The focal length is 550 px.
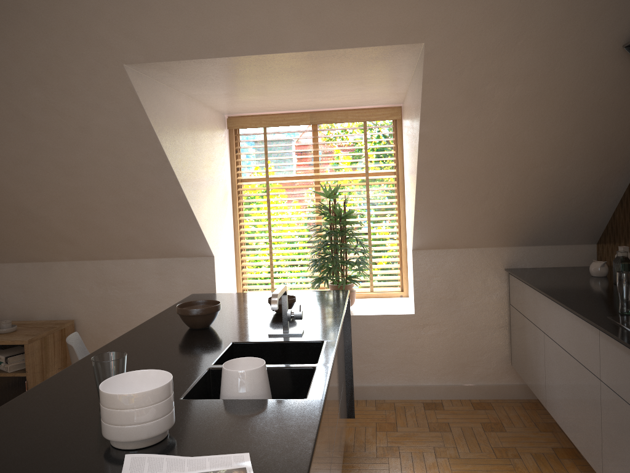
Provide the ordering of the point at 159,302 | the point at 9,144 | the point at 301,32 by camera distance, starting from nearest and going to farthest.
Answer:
1. the point at 301,32
2. the point at 9,144
3. the point at 159,302

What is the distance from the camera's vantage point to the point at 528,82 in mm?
2677

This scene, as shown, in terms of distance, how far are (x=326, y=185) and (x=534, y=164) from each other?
71.0 inches

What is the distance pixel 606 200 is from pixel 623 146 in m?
0.49

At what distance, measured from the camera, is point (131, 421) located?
1322 millimetres

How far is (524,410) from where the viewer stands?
12.0 feet

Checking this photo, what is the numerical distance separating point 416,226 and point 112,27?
86.6 inches

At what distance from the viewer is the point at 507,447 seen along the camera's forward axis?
3162 millimetres

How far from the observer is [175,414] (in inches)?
61.0

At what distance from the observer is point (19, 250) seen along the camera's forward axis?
407 centimetres

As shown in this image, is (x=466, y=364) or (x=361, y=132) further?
(x=361, y=132)

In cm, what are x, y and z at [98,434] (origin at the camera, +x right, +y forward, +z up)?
(-57, 144, -58)

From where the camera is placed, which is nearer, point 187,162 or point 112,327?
point 187,162

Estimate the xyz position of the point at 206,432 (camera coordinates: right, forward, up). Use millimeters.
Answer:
(-284, 1424, -573)

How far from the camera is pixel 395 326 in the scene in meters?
3.93

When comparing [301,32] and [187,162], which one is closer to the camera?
[301,32]

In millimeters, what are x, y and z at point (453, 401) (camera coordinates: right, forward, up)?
(981, 3872, -1334)

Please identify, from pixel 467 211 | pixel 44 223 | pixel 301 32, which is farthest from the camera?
pixel 44 223

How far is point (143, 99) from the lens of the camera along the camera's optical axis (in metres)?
2.88

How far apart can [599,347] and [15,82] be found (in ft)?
9.93

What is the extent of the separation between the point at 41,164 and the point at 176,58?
49.7 inches

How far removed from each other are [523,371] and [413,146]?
1.61m

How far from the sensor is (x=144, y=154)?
3184 millimetres
